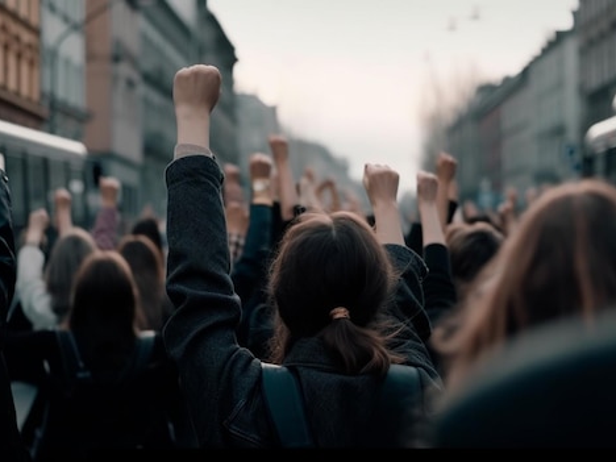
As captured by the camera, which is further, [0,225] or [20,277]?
[20,277]

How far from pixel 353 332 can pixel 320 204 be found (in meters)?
3.80

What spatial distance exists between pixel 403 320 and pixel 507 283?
1.19 metres

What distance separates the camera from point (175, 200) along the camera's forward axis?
8.28 feet

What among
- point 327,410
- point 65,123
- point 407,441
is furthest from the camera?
point 65,123

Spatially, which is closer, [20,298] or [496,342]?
[496,342]

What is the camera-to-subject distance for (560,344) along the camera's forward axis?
5.13 ft

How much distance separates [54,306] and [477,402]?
186 inches

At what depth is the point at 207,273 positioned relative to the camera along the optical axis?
248 centimetres

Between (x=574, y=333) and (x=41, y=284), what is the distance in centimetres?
494

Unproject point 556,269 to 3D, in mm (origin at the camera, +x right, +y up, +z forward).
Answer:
(301, -46, 1687)

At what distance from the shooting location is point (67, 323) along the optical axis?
5180 mm

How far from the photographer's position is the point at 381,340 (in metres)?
2.55

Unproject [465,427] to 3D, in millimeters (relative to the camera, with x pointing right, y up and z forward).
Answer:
(178, -222, 1575)

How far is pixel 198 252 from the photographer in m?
2.49

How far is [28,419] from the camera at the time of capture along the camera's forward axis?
5044 millimetres

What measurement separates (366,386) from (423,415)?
0.69ft

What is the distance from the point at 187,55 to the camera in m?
5.35

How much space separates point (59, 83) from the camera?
53.7 feet

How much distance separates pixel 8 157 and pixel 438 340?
16.2 m

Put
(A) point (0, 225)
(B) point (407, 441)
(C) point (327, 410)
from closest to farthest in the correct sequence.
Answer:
(B) point (407, 441) → (C) point (327, 410) → (A) point (0, 225)

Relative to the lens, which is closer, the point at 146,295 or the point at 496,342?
the point at 496,342

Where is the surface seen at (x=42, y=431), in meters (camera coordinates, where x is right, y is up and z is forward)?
(-0.95, -0.72, 4.99)
